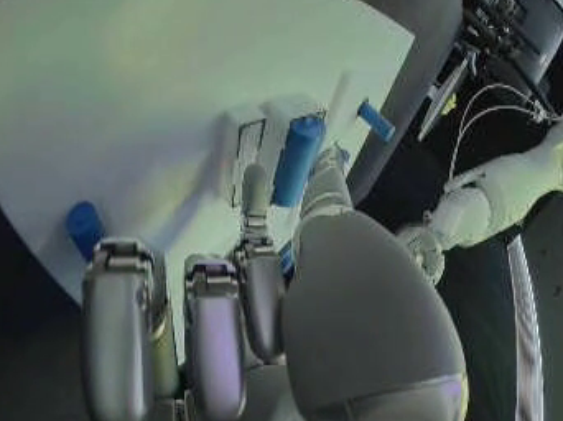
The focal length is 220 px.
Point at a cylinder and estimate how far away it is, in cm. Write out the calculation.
Location: (297, 160)
Opposite edges: (282, 154), (312, 163)
Size in pixels = sqrt((312 - 282)^2 + (163 - 154)^2) = 31 px
Physical size: about 2.1 cm
Depth = focal length * physical size / size in pixels = 220 * 2.1 / 31 = 14.9 cm
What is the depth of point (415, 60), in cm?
29.9
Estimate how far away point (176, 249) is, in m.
0.15
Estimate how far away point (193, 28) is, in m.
0.07
